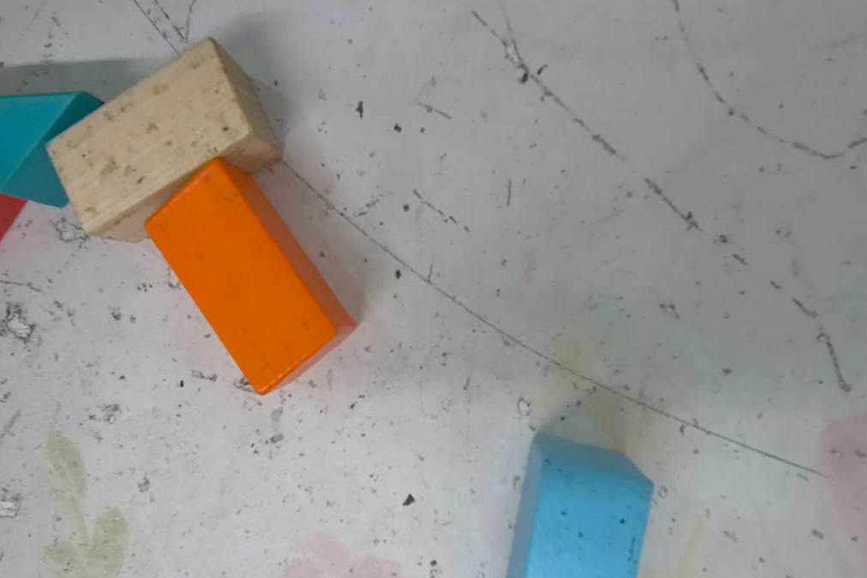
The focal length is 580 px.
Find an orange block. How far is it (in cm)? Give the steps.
Position in the image: (266, 300)
Opposite edges: (186, 186), (310, 365)
Size in the image = √((310 − 186)² + (365 − 186)²) = 218 px
Actual size ≈ 6.0 cm
Depth = focal length × actual size / size in the image = 580 × 6.0 / 218 = 16.0 cm
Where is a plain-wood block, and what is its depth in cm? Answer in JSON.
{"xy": [191, 117], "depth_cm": 16.7}
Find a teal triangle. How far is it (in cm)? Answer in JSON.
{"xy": [2, 132], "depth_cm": 17.6}
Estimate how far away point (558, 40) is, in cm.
17.9
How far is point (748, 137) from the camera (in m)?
0.17
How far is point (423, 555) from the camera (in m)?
0.19
